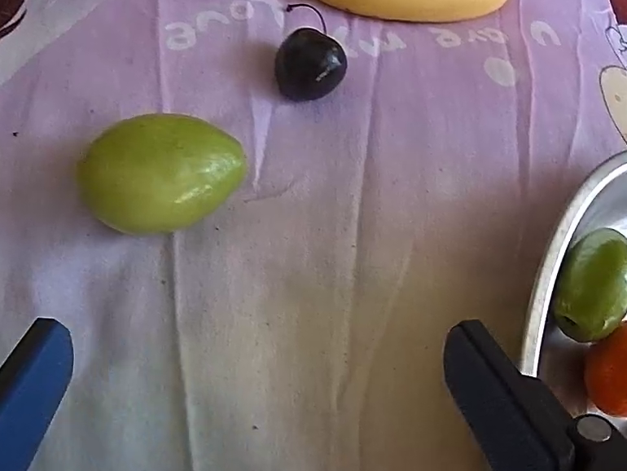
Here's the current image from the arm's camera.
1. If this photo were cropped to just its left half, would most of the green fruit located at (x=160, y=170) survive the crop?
yes
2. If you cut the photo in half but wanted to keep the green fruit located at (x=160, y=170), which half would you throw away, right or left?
right
